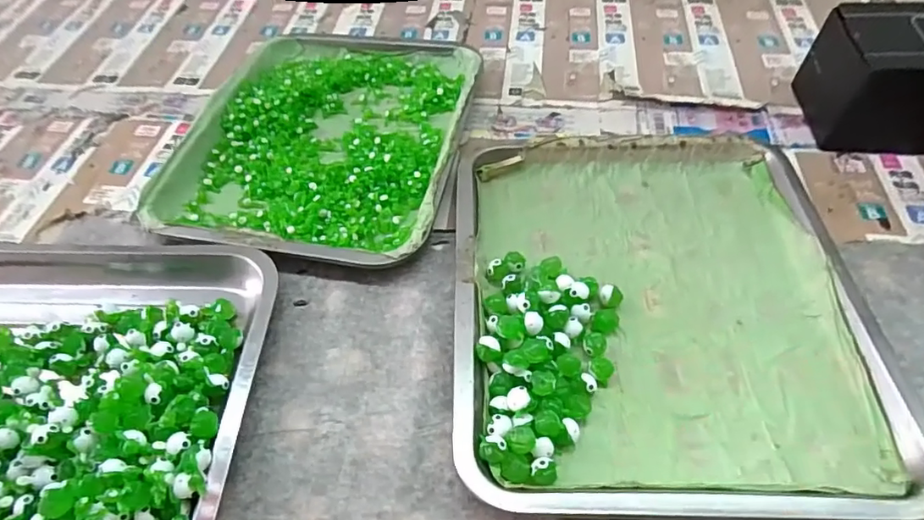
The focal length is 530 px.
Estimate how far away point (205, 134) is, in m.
0.478
